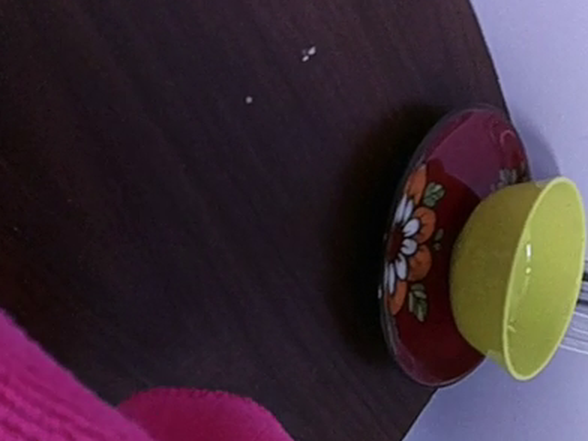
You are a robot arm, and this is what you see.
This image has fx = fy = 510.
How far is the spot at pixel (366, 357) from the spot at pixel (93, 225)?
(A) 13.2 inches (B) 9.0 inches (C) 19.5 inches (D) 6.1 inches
(D) 6.1 inches
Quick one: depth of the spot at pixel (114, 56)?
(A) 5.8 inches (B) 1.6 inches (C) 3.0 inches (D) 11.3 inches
(A) 5.8 inches
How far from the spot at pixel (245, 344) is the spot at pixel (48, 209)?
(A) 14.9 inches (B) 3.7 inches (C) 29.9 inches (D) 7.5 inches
(B) 3.7 inches
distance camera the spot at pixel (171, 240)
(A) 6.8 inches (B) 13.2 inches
(A) 6.8 inches
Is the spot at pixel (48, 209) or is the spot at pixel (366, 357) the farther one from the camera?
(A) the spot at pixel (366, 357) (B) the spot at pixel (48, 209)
(A) the spot at pixel (366, 357)
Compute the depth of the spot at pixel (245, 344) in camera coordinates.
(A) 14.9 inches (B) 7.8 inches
(B) 7.8 inches
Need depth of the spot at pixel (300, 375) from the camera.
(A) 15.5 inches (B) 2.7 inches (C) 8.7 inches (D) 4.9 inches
(C) 8.7 inches
